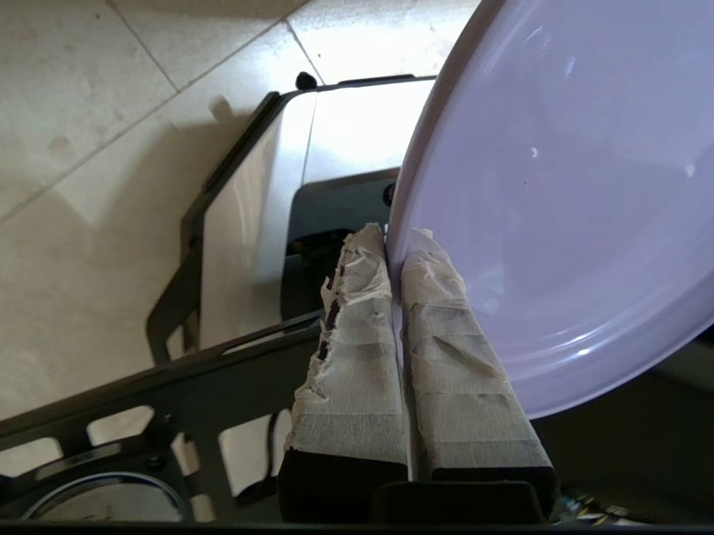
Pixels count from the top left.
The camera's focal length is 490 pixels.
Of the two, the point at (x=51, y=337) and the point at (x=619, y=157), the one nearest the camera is the point at (x=619, y=157).
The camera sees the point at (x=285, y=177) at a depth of 486 millimeters.
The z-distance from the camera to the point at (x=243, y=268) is 499 millimeters.
